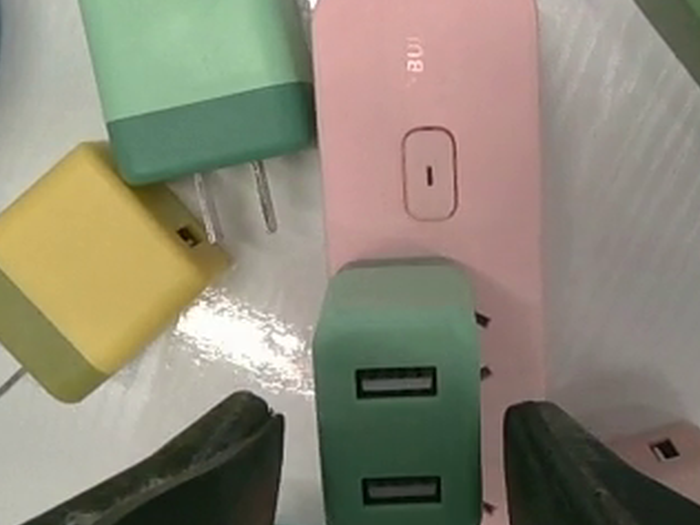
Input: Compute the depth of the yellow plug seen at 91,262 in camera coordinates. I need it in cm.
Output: 18.1 cm
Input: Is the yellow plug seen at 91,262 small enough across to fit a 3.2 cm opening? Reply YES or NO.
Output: NO
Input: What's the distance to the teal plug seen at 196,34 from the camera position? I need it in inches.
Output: 6.7 in
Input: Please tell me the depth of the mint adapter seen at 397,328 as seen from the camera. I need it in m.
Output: 0.133 m
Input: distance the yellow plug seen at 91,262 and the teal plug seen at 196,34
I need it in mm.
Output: 52 mm
